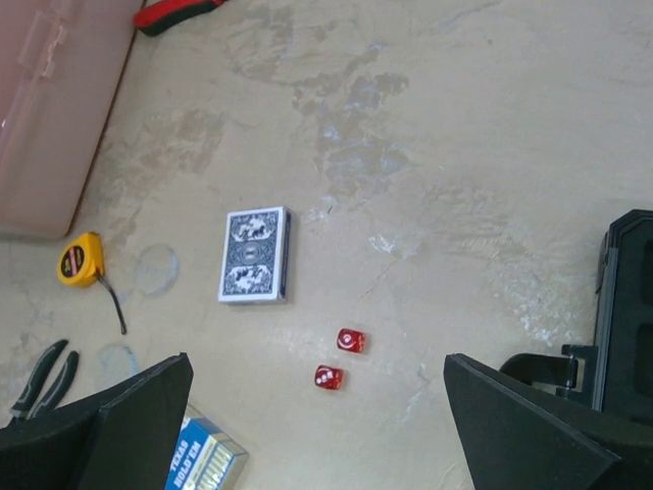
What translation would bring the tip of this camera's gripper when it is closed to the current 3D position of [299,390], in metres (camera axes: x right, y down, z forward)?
(-0.021, 0.089, 0.237)

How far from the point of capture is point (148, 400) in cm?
10.6

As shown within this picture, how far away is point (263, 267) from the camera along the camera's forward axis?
1.350 feet

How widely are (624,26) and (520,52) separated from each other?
0.079 m

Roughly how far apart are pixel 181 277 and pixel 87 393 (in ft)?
0.553

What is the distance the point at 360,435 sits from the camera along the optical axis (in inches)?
13.83

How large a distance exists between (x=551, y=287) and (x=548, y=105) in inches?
6.03

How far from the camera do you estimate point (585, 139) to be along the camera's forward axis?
348 mm

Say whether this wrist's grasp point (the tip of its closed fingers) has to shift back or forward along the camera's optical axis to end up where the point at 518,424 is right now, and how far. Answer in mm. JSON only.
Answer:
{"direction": "back", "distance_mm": 55}

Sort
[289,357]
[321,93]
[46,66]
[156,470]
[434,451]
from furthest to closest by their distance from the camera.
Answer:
1. [46,66]
2. [321,93]
3. [289,357]
4. [434,451]
5. [156,470]

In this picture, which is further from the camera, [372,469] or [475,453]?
[372,469]

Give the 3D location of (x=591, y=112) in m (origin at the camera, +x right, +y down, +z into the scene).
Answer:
(0.211, -0.105, 0.352)

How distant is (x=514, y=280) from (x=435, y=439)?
134 millimetres

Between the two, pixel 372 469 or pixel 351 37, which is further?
pixel 351 37

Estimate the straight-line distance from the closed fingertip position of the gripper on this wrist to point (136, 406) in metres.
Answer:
0.062

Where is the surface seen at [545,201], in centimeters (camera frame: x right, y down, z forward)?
(17.1, -3.4, 34.6)

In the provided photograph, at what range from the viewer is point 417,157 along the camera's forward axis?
0.402m

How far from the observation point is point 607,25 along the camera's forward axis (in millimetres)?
367

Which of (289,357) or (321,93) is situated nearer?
(289,357)

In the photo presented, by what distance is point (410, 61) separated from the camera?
17.11 inches

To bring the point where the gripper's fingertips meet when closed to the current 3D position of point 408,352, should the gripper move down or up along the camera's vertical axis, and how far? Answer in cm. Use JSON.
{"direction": "down", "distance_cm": 4.9}

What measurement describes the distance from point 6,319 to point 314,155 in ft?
1.543

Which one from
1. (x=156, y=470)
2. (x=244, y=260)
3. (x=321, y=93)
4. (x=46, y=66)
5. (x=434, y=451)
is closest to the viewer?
(x=156, y=470)

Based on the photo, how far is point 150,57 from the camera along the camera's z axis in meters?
0.610

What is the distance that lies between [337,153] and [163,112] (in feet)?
0.865

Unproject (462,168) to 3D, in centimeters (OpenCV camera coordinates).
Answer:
(11.7, -6.5, 38.1)

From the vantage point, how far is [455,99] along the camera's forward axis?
0.403 metres
